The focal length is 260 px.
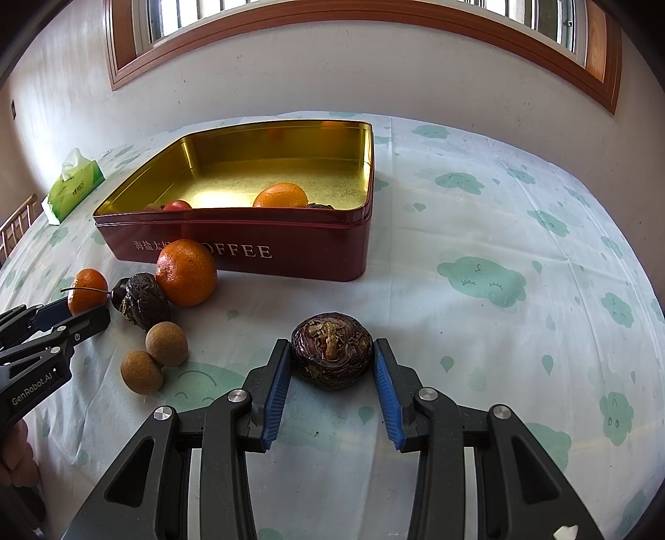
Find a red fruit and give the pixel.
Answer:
(177, 204)

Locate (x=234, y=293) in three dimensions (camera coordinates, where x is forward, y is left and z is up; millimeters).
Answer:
(153, 61, -7)

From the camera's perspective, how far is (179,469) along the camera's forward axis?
0.052 meters

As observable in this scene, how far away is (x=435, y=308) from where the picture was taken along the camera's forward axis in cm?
14.4

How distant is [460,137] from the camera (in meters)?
0.345

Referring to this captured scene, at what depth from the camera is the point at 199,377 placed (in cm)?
11.8

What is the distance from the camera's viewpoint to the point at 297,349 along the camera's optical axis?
4.40 inches

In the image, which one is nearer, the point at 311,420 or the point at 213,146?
the point at 311,420

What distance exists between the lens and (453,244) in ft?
0.591

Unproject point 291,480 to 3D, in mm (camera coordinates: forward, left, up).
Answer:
(87, 18, -88)

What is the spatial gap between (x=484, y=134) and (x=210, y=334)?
0.651 meters

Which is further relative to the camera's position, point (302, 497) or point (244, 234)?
point (244, 234)

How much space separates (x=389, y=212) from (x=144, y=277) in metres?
0.187

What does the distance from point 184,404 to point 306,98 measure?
62.8cm

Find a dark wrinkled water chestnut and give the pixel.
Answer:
[331,356]

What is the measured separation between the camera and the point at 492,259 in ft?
0.556

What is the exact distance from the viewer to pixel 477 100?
39.3 cm

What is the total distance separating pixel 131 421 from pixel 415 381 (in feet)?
0.495

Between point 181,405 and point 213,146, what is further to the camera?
point 213,146

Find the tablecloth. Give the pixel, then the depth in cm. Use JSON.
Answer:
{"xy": [520, 291], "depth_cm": 14.9}
